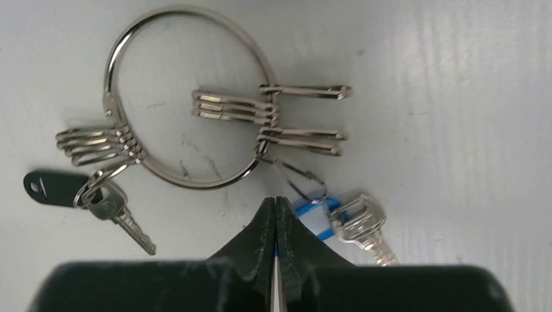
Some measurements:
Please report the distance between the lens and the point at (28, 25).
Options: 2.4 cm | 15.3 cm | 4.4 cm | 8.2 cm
15.3 cm

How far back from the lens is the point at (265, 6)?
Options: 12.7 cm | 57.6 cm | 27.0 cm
12.7 cm

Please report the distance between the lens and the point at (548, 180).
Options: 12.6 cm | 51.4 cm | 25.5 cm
12.6 cm

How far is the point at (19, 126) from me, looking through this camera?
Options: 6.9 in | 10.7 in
6.9 in

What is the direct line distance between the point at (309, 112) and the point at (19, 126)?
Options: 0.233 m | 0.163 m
0.163 m

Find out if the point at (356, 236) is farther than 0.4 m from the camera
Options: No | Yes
No

